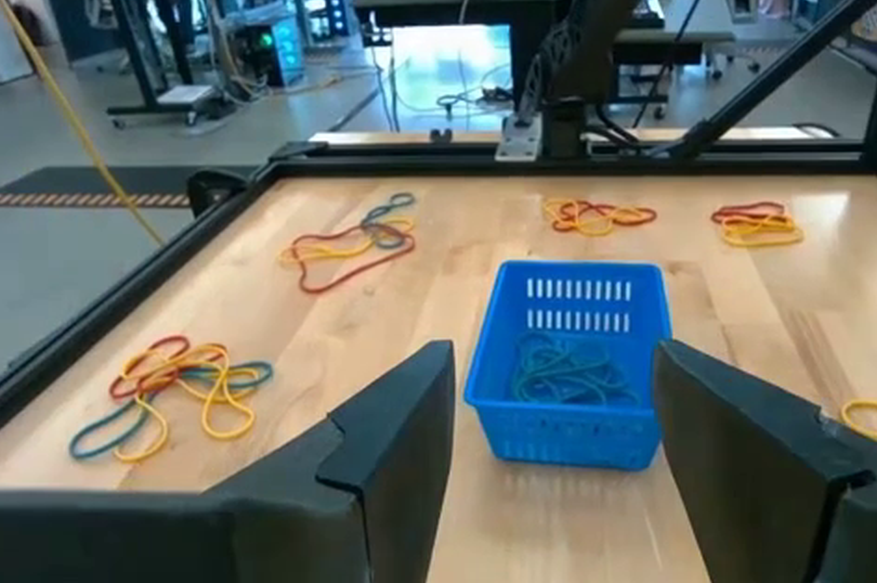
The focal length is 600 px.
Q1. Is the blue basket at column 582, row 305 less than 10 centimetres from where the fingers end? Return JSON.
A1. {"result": false}

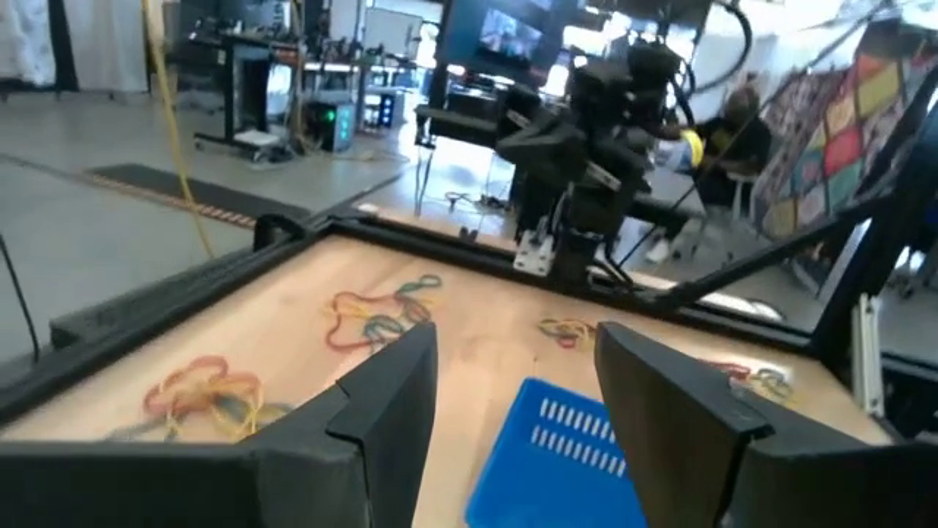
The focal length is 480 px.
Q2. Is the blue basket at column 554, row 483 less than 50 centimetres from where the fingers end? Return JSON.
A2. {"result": true}

